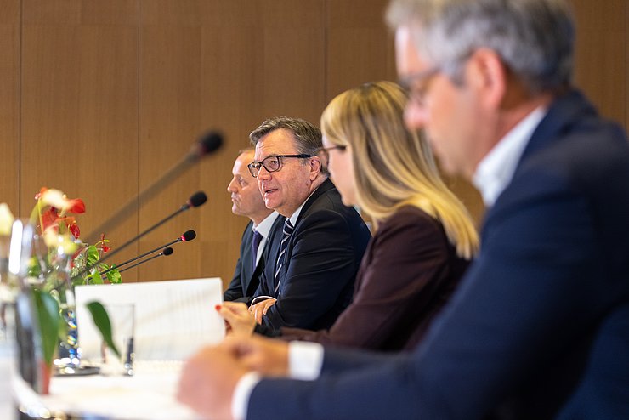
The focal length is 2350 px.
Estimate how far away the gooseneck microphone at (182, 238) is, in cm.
842.7
